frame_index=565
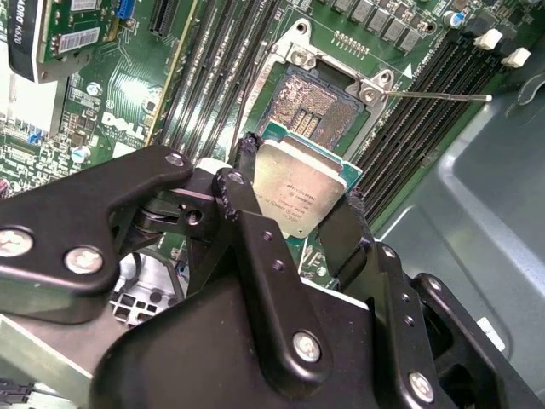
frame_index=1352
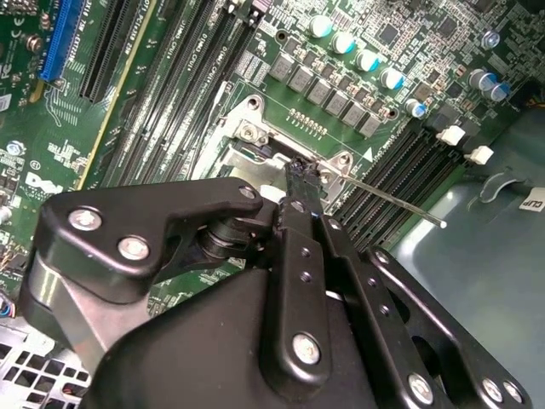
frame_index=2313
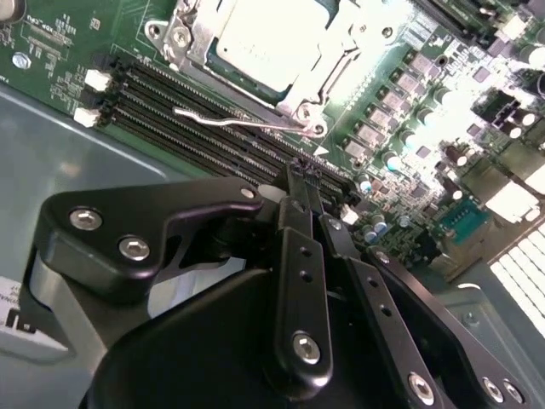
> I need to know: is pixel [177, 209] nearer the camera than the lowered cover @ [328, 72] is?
yes
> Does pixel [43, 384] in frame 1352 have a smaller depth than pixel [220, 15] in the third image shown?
no
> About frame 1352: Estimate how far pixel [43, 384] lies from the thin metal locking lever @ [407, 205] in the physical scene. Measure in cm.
28.4 cm
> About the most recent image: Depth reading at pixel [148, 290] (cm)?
7.2 cm
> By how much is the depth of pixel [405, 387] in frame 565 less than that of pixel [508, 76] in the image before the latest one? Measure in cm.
9.5 cm
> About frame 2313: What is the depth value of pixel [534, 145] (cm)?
17.7 cm
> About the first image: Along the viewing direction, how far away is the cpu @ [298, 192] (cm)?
15.0 cm
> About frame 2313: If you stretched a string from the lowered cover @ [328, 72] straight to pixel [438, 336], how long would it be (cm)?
12.3 cm
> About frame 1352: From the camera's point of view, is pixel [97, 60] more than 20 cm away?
no
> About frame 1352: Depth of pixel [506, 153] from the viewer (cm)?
17.0 cm
